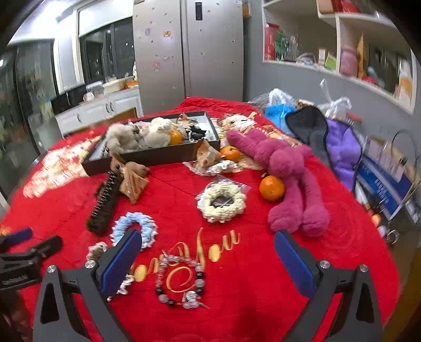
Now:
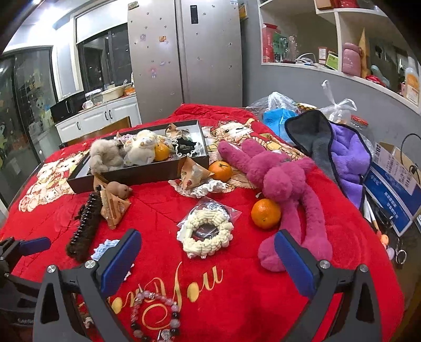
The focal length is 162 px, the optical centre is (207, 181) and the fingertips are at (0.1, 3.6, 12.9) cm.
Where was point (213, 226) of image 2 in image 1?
[229, 197]
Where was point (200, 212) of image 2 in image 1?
[217, 185]
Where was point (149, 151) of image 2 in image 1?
[165, 135]
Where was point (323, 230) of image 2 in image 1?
[321, 202]
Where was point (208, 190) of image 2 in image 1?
[222, 167]
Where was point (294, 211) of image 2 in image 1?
[296, 186]
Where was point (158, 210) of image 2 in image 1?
[176, 186]
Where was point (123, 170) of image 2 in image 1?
[139, 152]
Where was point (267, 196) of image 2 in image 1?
[273, 172]
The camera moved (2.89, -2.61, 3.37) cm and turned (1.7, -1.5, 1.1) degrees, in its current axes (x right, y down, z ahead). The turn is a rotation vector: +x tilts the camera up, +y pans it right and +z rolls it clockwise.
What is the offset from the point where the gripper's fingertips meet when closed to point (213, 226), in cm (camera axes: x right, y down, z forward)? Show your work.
Match in image 1: (229, 197)
Lens distortion: small
With the camera's turn undone = (229, 197) rotated by (-1.7, 1.5, -1.1) degrees = (234, 201)
Parallax in y = 201 - 226 = -25 px
Pixels from centre = 201 - 181 = 20 px
Depth = (focal length * move down - pixels from centre * move ahead) / parallax = (162 * (-2.61) - 20 * 3.37) / (-25) = (-422.82 - 67.4) / (-25) = -490.22 / (-25) = 19.6 cm
Right of the camera = (x - centre x) * depth / focal length = (213 - 207) * 19.6 / 162 = 0.7 cm
Down from the camera = (y - centre y) * depth / focal length = (226 - 181) * 19.6 / 162 = 5.4 cm
Offset = (right, down, depth) - fingertips = (0.7, 5.4, 19.6) - (0.1, 3.6, 12.9) = (0.6, 1.8, 6.7) cm
Would the fingertips close on that exact spot? no
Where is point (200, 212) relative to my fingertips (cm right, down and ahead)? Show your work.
Match in image 1: (217, 185)
Lens distortion: small
With the camera's turn undone = (217, 185) rotated by (-1.7, 1.5, -1.1) degrees = (221, 190)
Parallax in y = 190 - 212 = -22 px
Pixels from centre = 190 - 181 = 9 px
Depth = (focal length * move down - pixels from centre * move ahead) / parallax = (162 * (-2.61) - 9 * 3.37) / (-22) = (-422.82 - 30.33) / (-22) = -453.15 / (-22) = 20.6 cm
Right of the camera = (x - centre x) * depth / focal length = (200 - 207) * 20.6 / 162 = -0.9 cm
Down from the camera = (y - centre y) * depth / focal length = (212 - 181) * 20.6 / 162 = 3.9 cm
Offset = (right, down, depth) - fingertips = (-0.9, 3.9, 20.6) - (0.1, 3.6, 12.9) = (-1.0, 0.3, 7.7) cm
Would the fingertips close on that exact spot? no
